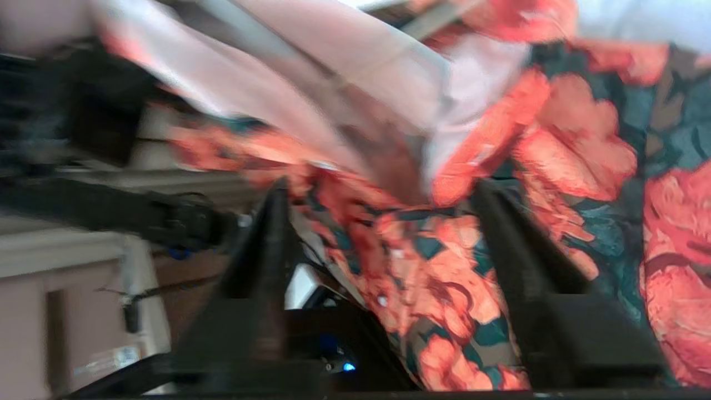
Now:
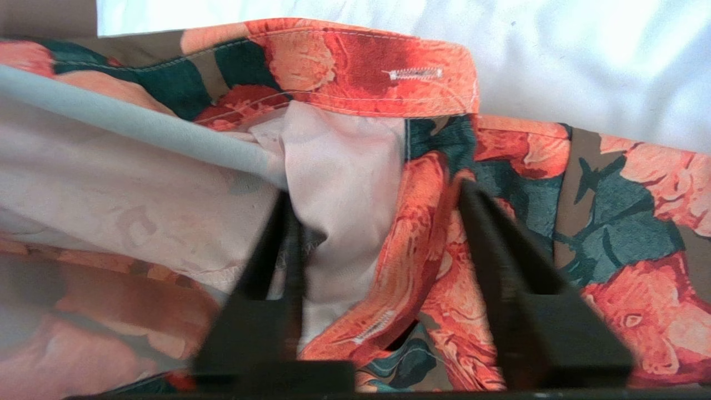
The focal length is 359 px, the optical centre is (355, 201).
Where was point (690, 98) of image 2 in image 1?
[629, 29]
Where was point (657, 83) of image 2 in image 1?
[611, 24]
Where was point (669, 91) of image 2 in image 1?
[618, 27]
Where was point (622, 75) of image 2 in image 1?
[591, 22]
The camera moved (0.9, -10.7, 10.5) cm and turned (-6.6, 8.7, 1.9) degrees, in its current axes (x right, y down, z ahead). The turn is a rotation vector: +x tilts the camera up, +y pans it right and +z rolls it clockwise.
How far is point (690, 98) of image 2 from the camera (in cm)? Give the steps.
Same point in image 1: (629, 29)
Lens distortion: small
With the camera's turn undone = (629, 29) rotated by (6.6, -8.7, -1.9) degrees = (559, -13)
Parallax in x = 559 − 690 = -131 px
Pixels from centre = 559 − 355 = 204 px
Depth = (focal length × move right − pixels from centre × move ahead) / parallax = (359 × 0.9 − 204 × 10.5) / (-131) = (323.1 − 2142) / (-131) = -1818.9 / (-131) = 13.9 cm
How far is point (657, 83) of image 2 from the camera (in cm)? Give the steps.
Same point in image 1: (611, 24)
Lens distortion: small
With the camera's turn undone = (611, 24) rotated by (6.6, -8.7, -1.9) degrees = (543, -19)
Parallax in x = 543 − 657 = -114 px
Pixels from centre = 543 − 355 = 188 px
Depth = (focal length × move right − pixels from centre × move ahead) / parallax = (359 × 0.9 − 188 × 10.5) / (-114) = (323.1 − 1974) / (-114) = -1650.9 / (-114) = 14.5 cm
